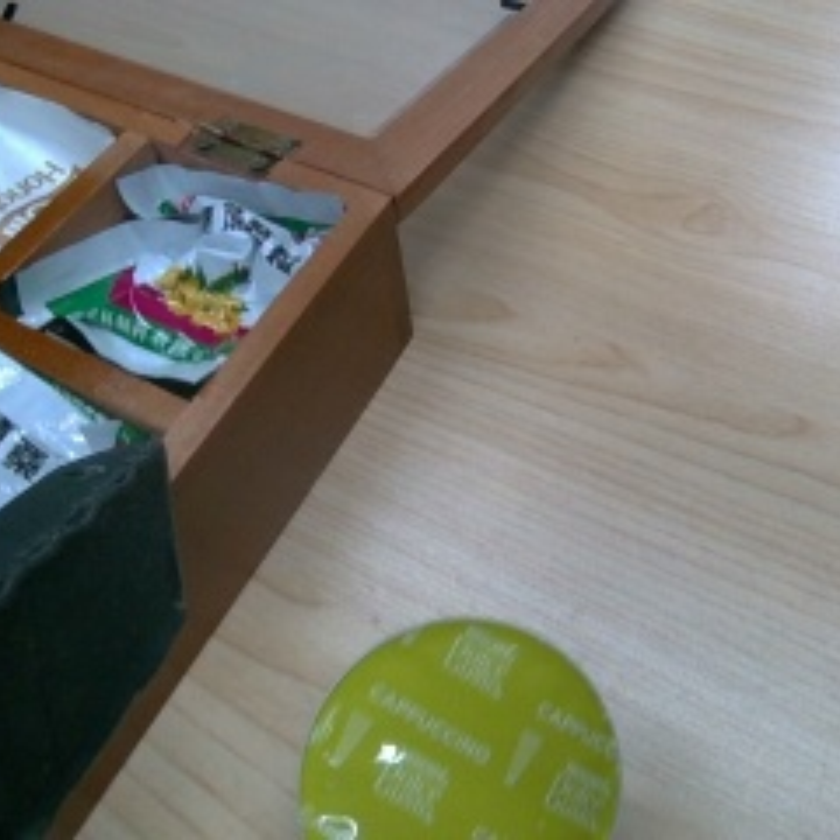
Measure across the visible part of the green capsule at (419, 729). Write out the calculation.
Real span ≈ 5.2 cm
Edge pixels: (313, 729), (614, 729)
Span in the image = 614 − 313 = 301 px
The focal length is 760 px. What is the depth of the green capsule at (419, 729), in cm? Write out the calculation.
Depth = focal length × real span ÷ span in the image = 760 × 5.2 ÷ 301 = 13.1 cm
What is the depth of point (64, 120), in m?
0.189
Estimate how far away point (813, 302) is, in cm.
21.4
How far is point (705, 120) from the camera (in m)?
0.254
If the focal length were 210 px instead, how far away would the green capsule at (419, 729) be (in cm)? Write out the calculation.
Depth = focal length × real span ÷ span in the image = 210 × 5.2 ÷ 301 = 3.6 cm
